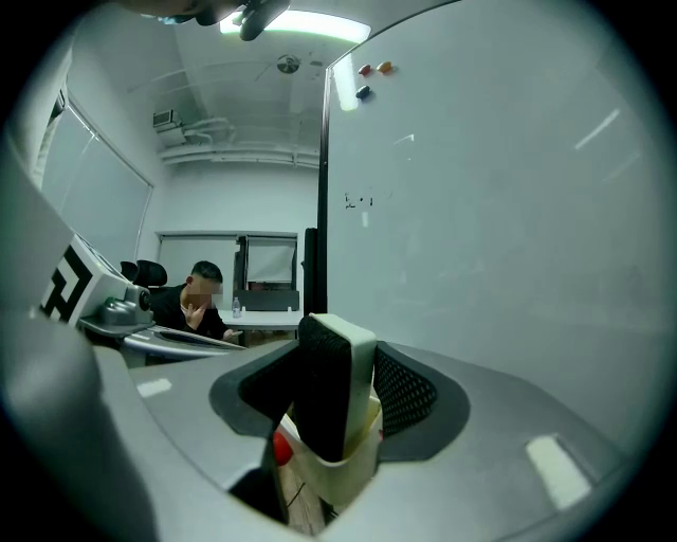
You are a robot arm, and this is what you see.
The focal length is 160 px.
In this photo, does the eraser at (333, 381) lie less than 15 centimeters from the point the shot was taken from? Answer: yes
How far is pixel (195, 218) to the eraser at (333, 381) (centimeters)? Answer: 265.7 centimeters
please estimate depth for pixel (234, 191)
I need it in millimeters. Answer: 1874 millimeters
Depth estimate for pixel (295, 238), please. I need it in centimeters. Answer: 217.8 centimeters
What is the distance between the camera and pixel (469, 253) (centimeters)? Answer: 10.6 centimeters
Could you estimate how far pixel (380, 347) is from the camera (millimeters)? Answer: 74 millimeters
